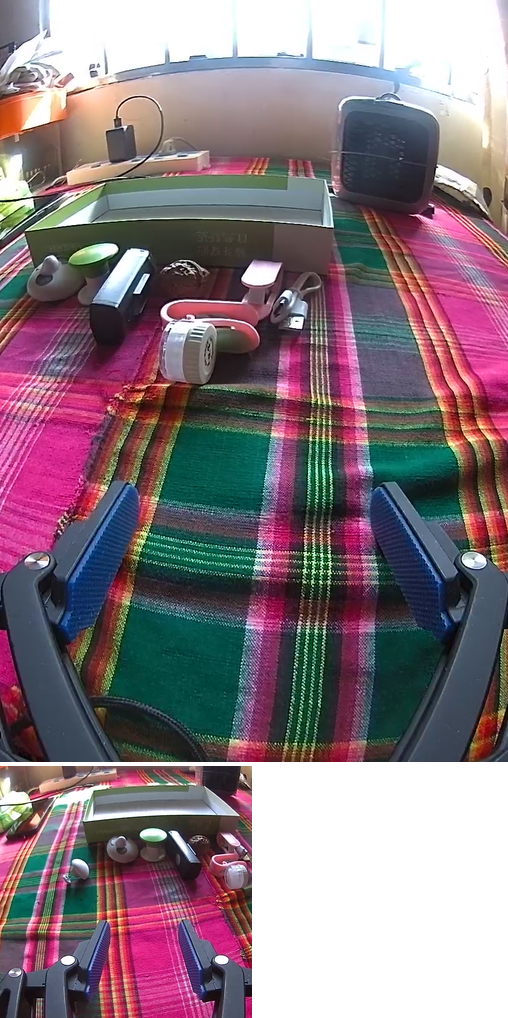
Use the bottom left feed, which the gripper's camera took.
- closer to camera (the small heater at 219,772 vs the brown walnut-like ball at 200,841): the brown walnut-like ball
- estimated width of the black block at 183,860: 0.025 meters
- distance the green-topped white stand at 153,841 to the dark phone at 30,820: 0.280 meters
